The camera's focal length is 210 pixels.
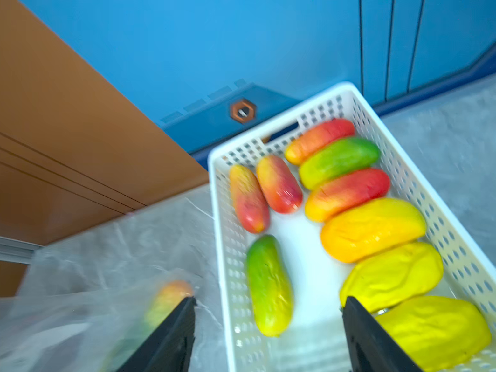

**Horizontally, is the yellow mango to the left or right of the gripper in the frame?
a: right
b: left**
a

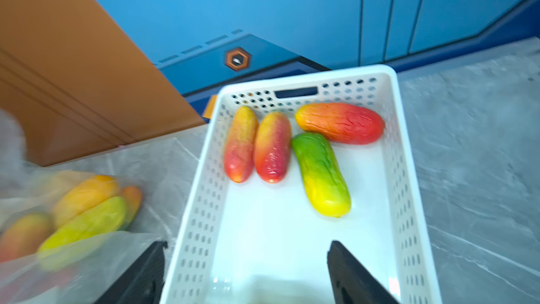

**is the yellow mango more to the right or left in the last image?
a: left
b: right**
a

